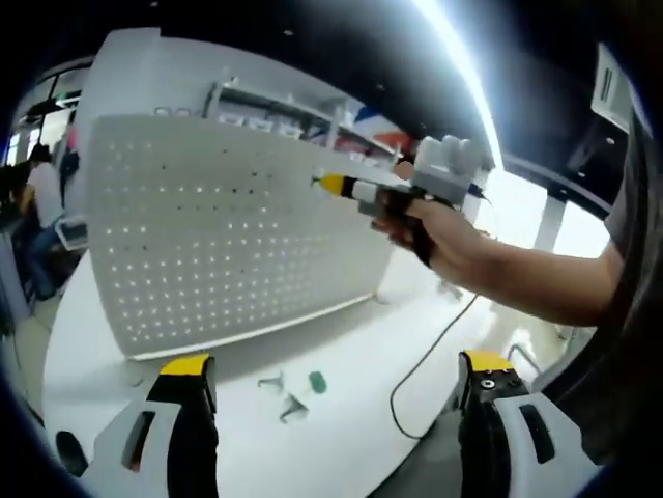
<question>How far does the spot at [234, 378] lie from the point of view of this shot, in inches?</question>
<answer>That's 11.7 inches.</answer>
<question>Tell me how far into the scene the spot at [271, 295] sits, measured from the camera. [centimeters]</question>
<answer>The camera is 40.1 centimeters from the spot at [271, 295].</answer>
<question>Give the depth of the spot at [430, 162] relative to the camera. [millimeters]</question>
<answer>The spot at [430, 162] sits about 198 millimeters away.</answer>
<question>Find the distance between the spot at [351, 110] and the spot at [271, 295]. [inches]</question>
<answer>The distance is about 122.3 inches.</answer>
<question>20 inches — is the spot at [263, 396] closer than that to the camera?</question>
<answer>Yes.</answer>
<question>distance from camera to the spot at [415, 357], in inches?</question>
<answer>17.9 inches.</answer>
